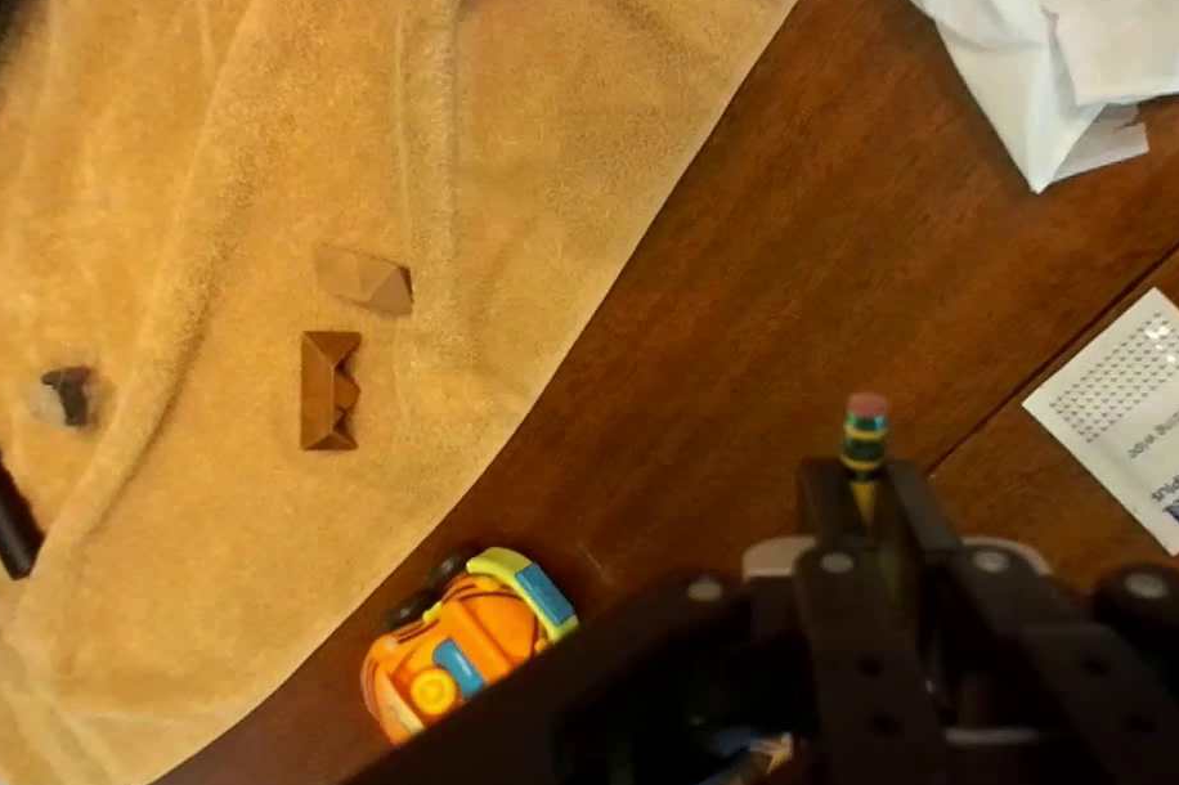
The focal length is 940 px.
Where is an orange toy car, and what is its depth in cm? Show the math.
Pixel: (467, 635)
Edge pixels: (364, 694), (542, 571)
Apparent size = sqrt((542 - 364)^2 + (694 - 571)^2) = 216 px
Actual size: about 10.6 cm
Distance = focal length * actual size / apparent size = 940 * 10.6 / 216 = 46.1 cm
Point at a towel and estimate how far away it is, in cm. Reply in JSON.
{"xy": [240, 98], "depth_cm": 46.0}
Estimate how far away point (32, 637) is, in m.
0.626
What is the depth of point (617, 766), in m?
0.103
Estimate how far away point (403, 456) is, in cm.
48.7
